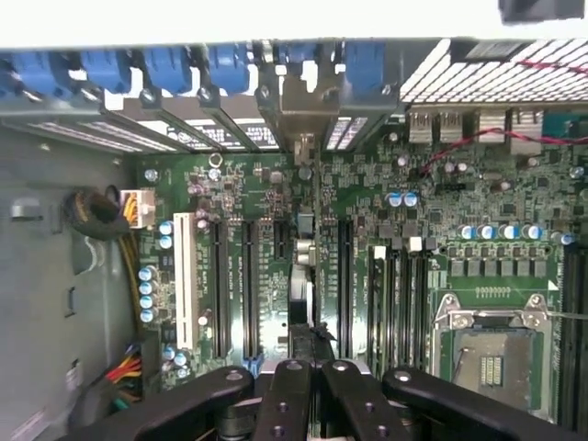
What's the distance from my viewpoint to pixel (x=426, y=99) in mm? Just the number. 183
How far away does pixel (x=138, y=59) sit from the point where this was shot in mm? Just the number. 118
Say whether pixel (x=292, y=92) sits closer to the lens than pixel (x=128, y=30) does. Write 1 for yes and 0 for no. 0
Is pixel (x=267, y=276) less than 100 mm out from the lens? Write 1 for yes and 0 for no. 0
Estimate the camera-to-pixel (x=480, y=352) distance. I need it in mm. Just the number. 233
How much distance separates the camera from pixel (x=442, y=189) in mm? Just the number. 228
